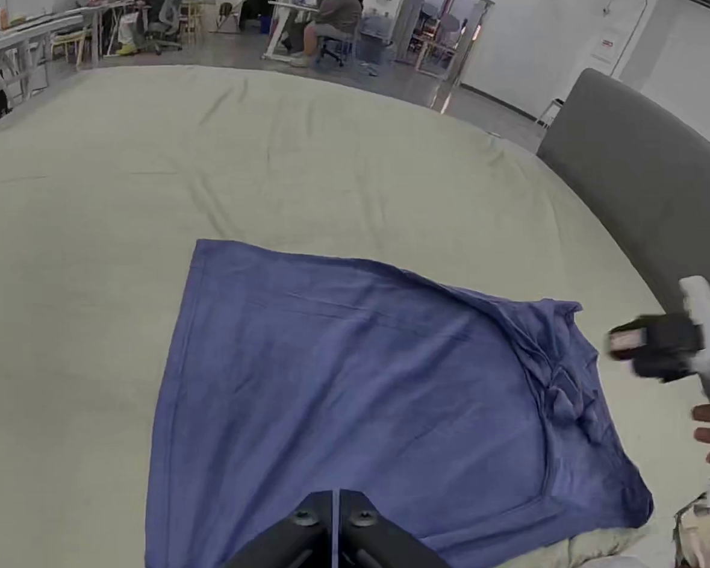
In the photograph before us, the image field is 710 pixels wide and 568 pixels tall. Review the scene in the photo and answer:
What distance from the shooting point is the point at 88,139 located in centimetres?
52.4

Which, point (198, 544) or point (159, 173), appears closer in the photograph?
point (198, 544)

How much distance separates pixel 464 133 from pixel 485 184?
468 millimetres

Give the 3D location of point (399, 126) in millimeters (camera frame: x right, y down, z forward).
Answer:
(133, -463, 947)

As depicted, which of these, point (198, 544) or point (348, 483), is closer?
point (198, 544)

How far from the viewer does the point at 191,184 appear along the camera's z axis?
478 millimetres

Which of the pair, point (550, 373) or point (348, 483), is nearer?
point (348, 483)

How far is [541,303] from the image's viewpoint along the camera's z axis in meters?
0.49

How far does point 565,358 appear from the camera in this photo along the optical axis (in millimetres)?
432

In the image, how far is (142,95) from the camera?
0.74m

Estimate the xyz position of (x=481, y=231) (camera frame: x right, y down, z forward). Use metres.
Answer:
(0.238, -0.104, 0.623)

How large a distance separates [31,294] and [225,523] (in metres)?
0.34

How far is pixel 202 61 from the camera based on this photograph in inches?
120.73

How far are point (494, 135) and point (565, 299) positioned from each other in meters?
1.08

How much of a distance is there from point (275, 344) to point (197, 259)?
0.484 feet

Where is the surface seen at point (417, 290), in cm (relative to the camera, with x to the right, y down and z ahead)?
(8.1, 0.7, 44.4)

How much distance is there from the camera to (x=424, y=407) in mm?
324

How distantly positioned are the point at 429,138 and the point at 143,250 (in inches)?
33.36

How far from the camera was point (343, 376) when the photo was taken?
324 mm

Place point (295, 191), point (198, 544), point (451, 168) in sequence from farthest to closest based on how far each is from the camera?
point (451, 168), point (295, 191), point (198, 544)

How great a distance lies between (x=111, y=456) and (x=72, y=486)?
0.04m

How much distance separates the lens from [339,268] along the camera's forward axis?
16.92 inches

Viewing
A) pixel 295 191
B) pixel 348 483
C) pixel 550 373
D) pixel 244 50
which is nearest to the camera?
pixel 348 483
